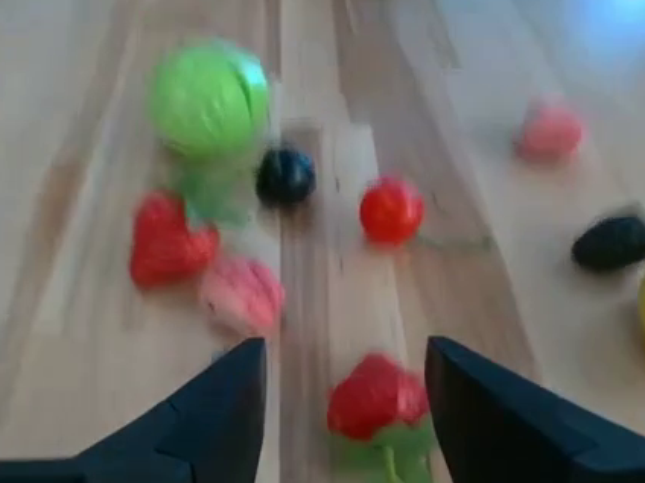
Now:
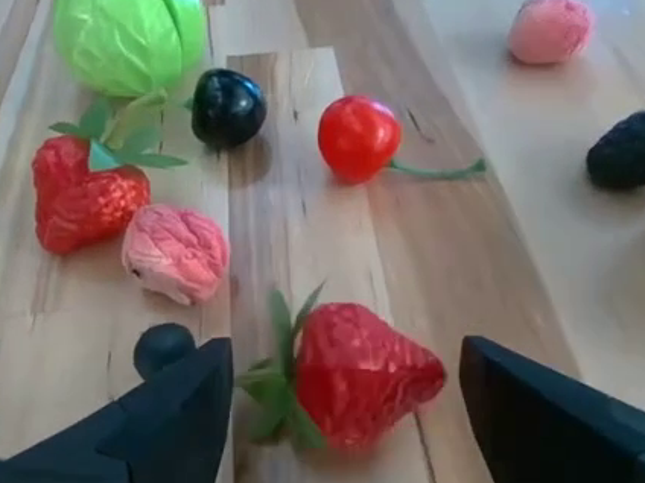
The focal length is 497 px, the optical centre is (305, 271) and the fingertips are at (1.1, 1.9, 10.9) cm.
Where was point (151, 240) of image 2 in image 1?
[227, 285]
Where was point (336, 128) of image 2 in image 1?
[375, 203]
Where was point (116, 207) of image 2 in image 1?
[197, 254]
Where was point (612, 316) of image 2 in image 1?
[582, 374]
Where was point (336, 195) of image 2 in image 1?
[368, 253]
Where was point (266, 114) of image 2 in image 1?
[315, 184]
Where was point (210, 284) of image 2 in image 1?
[269, 322]
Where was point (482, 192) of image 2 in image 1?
[487, 263]
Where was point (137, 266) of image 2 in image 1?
[213, 303]
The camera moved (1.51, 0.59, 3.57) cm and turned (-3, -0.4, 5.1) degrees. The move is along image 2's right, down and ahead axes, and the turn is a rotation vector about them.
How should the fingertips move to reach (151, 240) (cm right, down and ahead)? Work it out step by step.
In image 1: (227, 285)
Lens distortion: small
With the camera's turn undone = (227, 285) rotated by (3, 0.4, -5.1) degrees = (231, 266)
Parallax in x = 231 - 151 = 80 px
Pixels from centre = 231 - 305 = -74 px
Depth = (focal length * move right - pixels from centre * move ahead) / parallax = (497 * 1.51 - (-74) * 3.57) / 80 = (750.47 - (-264.18)) / 80 = 1014.65 / 80 = 12.7 cm
Right of the camera = (x - centre x) * depth / focal length = (151 - 305) * 12.7 / 497 = -3.9 cm
Down from the camera = (y - centre y) * depth / focal length = (240 - 271) * 12.7 / 497 = -0.8 cm
From the fingertips = (right, down, depth) - fingertips = (-3.9, -0.8, 12.7) - (1.1, 1.9, 10.9) = (-5.0, -2.7, 1.8) cm
Between the fingers? no
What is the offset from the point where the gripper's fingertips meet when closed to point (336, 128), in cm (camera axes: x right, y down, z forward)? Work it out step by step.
In image 1: (375, 203)
Lens distortion: small
With the camera's turn undone = (375, 203) rotated by (3, 0.4, -5.1) degrees = (372, 170)
Parallax in y = 170 - 128 = 42 px
Pixels from centre = 170 - 271 = -101 px
Depth = (focal length * move down - pixels from centre * move ahead) / parallax = (497 * 0.59 - (-101) * 3.57) / 42 = (293.23 - (-360.57)) / 42 = 653.8 / 42 = 15.6 cm
Right of the camera = (x - centre x) * depth / focal length = (336 - 305) * 15.6 / 497 = 1.0 cm
Down from the camera = (y - centre y) * depth / focal length = (128 - 271) * 15.6 / 497 = -4.5 cm
From the fingertips = (right, down, depth) - fingertips = (1.0, -4.5, 15.6) - (1.1, 1.9, 10.9) = (-0.1, -6.4, 4.7) cm
Between the fingers? no
